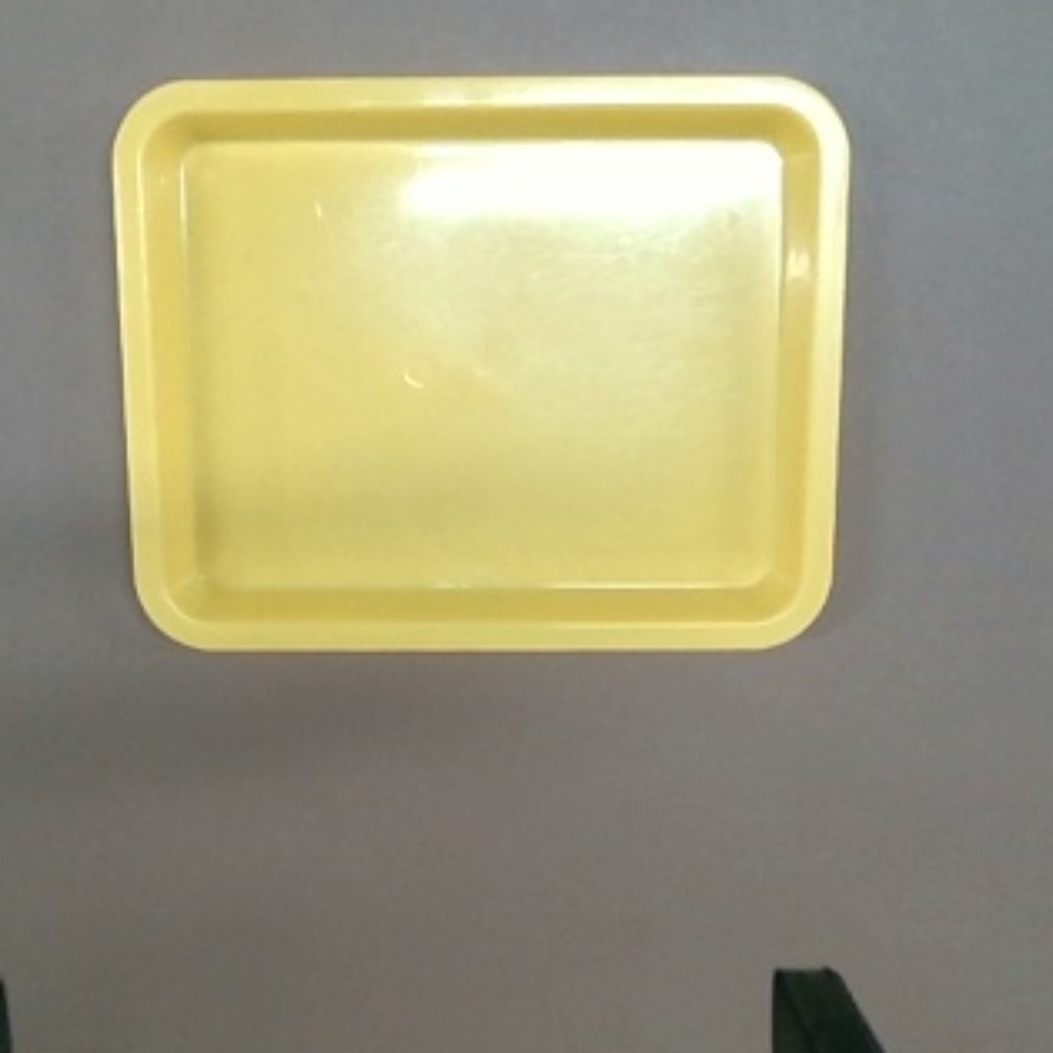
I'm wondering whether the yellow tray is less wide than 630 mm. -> yes
